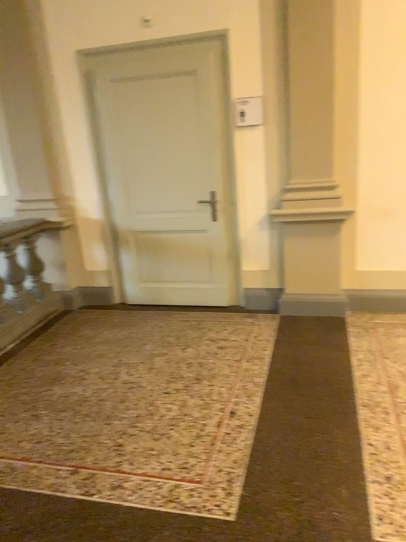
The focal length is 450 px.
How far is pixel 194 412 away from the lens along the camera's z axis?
102 inches

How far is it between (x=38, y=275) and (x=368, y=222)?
305cm

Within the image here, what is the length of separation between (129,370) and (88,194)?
71.2 inches

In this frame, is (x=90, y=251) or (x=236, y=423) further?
(x=90, y=251)

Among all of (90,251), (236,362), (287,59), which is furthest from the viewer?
(90,251)

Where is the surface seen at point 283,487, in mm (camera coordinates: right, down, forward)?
(363, 989, 2000)

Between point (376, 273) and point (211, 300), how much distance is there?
1.46 meters

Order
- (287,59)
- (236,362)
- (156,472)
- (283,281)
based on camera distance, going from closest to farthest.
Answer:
(156,472), (236,362), (287,59), (283,281)

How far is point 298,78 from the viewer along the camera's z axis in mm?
3398

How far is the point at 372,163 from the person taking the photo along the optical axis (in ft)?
11.5

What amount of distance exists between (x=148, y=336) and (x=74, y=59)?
7.97ft

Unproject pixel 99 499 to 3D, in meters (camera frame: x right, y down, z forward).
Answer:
(-0.46, 1.05, 2.02)

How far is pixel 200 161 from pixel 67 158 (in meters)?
1.27

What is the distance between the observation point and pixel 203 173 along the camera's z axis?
3.83 metres

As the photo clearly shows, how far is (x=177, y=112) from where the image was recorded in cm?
371

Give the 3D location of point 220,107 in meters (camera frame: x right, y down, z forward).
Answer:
(0.15, -1.28, 3.64)

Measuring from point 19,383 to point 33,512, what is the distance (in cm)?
126

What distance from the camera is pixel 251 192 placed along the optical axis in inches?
150

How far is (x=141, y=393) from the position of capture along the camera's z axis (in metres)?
2.84

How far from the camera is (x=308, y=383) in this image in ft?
9.14

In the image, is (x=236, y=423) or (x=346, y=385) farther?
(x=346, y=385)

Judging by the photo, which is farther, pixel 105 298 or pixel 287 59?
pixel 105 298

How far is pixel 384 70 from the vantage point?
3.27m
